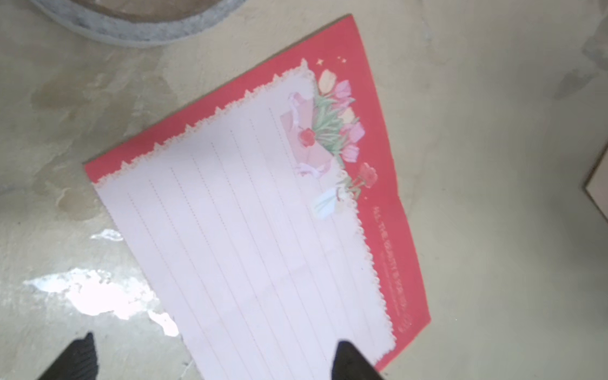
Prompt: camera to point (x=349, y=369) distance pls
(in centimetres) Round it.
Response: approximately 9 centimetres

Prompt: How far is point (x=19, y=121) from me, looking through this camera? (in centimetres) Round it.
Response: approximately 10 centimetres

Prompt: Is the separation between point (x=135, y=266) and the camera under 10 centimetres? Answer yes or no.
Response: no

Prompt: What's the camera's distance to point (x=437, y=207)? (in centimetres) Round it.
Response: approximately 22 centimetres

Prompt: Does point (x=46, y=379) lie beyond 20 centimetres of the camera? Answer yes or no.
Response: no

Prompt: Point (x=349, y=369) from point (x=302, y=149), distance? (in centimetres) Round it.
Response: approximately 9 centimetres

